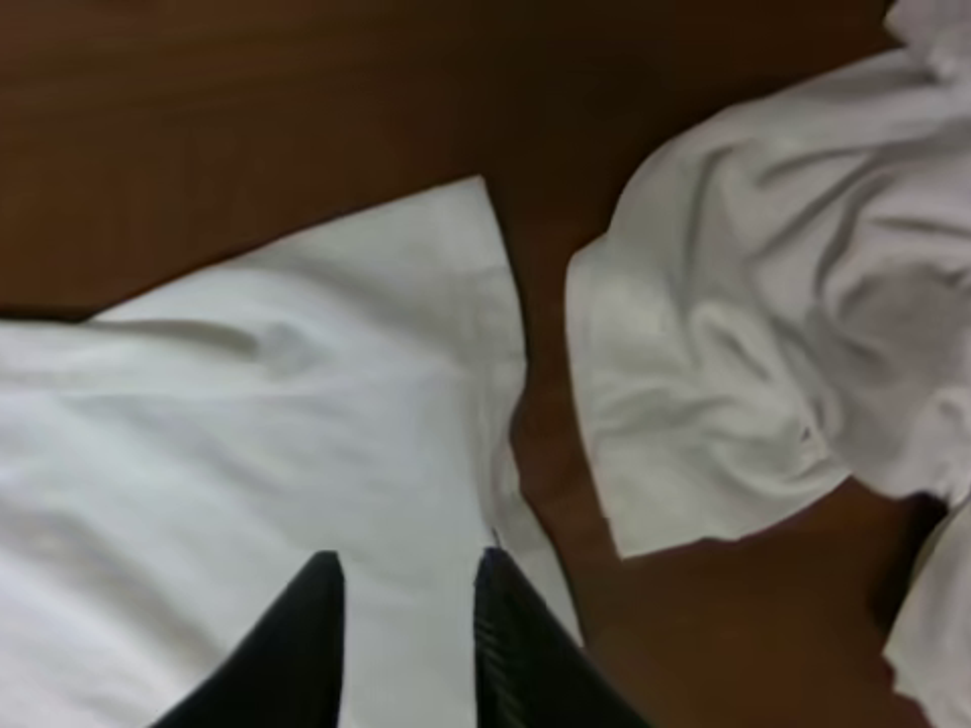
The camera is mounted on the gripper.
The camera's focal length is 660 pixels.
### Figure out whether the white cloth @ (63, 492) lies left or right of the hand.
left

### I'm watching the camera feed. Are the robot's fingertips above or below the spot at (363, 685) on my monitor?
above

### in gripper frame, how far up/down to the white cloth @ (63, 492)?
8.2 cm down

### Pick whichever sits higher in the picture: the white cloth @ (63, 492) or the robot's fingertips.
the white cloth @ (63, 492)

